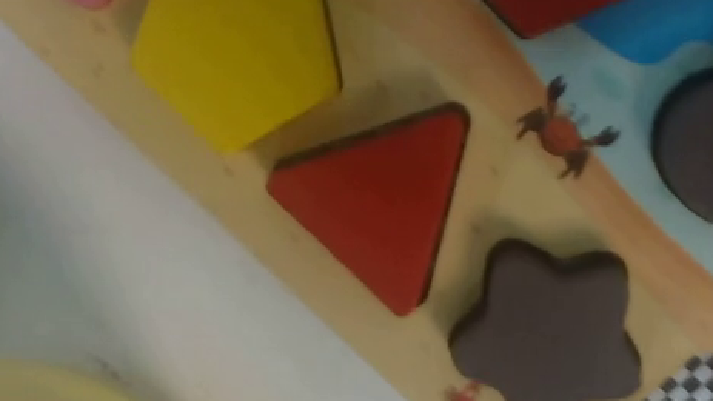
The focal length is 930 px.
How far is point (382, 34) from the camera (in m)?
0.169
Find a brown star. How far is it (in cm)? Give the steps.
Location: (547, 336)
Endpoints: (452, 327), (638, 354)
Apparent span = √((638 − 452)² + (354 − 327)²) = 188 px
True span ≈ 3.5 cm
Distance = focal length × true span / apparent span = 930 × 3.5 / 188 = 17.3 cm
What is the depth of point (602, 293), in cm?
16.9
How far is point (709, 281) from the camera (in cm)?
17.2
